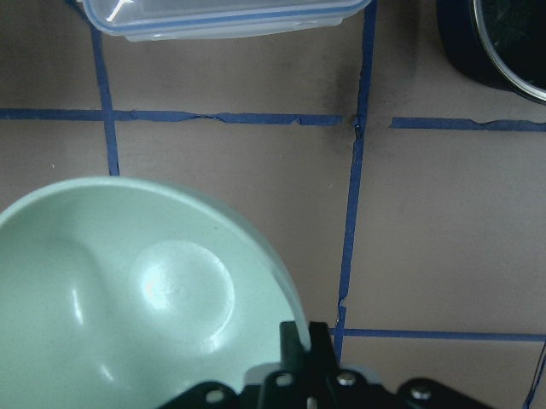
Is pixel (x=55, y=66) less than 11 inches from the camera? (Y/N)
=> N
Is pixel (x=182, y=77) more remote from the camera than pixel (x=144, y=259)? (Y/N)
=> Y
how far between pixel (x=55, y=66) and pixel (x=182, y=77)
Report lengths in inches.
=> roughly 4.6 inches
